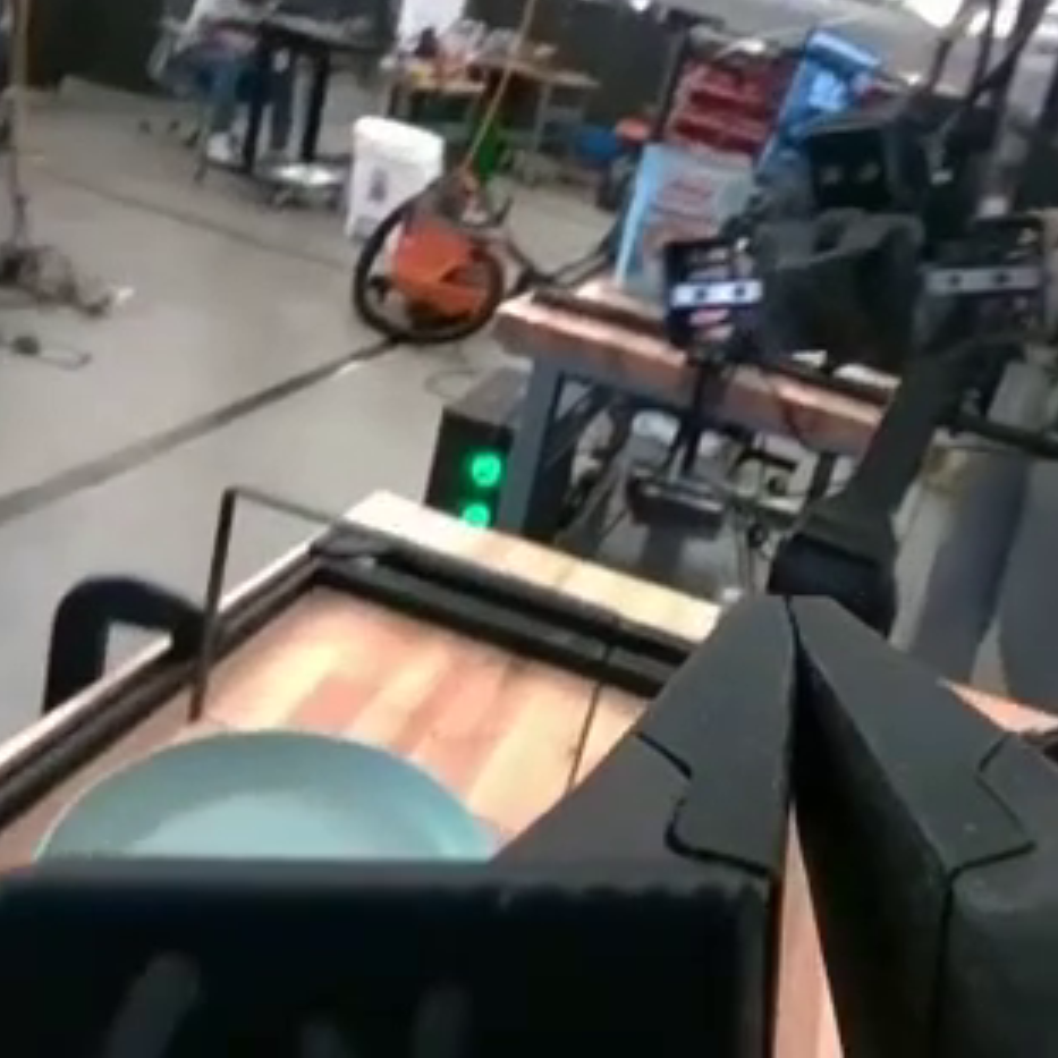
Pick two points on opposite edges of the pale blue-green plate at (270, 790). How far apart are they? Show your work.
Physical size ≈ 15.8 cm
Edge pixels: (83, 796), (454, 796)
Apparent size = 454 - 83 = 371 px
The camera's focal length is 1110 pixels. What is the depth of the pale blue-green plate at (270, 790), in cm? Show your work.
Depth = focal length × physical size / apparent size = 1110 × 15.8 / 371 = 47.3 cm
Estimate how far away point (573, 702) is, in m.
0.765
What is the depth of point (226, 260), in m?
4.584
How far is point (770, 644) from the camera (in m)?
0.092
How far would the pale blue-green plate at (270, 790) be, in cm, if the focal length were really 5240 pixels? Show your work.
Depth = focal length × physical size / apparent size = 5240 × 15.8 / 371 = 223.2 cm
